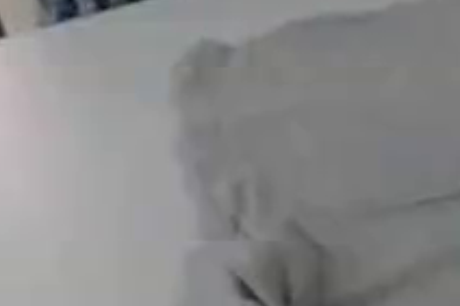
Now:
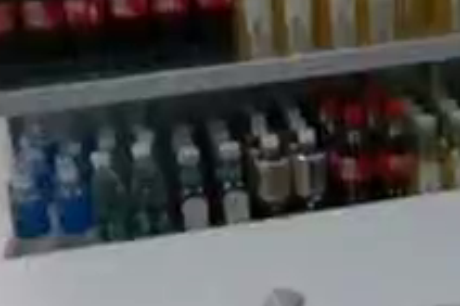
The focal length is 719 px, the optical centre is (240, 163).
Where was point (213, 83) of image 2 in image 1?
out of view
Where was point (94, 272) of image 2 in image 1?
[99, 27]
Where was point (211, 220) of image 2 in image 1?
hidden
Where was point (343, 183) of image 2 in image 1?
out of view
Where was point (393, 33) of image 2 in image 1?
out of view
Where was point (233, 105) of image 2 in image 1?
out of view
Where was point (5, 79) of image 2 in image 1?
out of view
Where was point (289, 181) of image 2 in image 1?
out of view
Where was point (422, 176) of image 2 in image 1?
out of view
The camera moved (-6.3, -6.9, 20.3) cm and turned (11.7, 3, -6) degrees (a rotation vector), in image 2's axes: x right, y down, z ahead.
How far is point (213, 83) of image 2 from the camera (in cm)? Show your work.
Same point in image 1: out of view, so can't triangulate
Estimated depth ≈ 120.2 cm
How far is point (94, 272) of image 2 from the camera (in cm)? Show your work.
Same point in image 1: (99, 27)
Lens distortion: small
Without the rotation = (99, 27) rotated by (-11.7, -3, 6) degrees = (70, 159)
Parallax in y = 159 − 272 = -113 px
Pixels from centre = 159 − 163 = -4 px
Depth = (focal length × move down − pixels from centre × move ahead) ÷ parallax = (719 × (-6.9) − (-4) × 20.3) ÷ (-113) = (-4961.1 − (-81.2)) ÷ (-113) = -4879.9 ÷ (-113) = 43.2 cm
